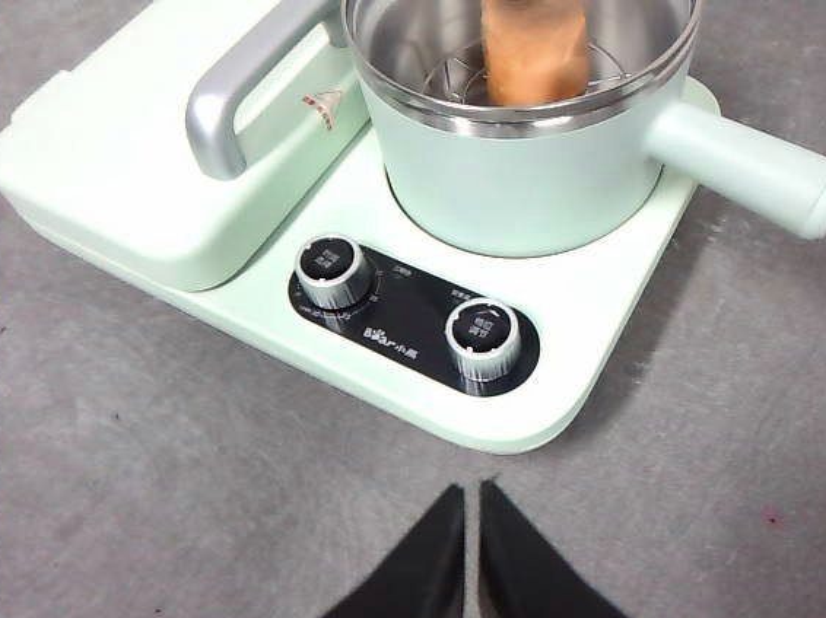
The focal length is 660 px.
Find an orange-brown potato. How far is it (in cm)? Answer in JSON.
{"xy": [533, 50], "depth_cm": 28.8}
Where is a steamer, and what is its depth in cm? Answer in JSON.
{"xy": [515, 181], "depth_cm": 28.6}
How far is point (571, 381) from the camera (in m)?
0.30
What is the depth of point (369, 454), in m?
0.35
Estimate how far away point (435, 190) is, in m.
0.31
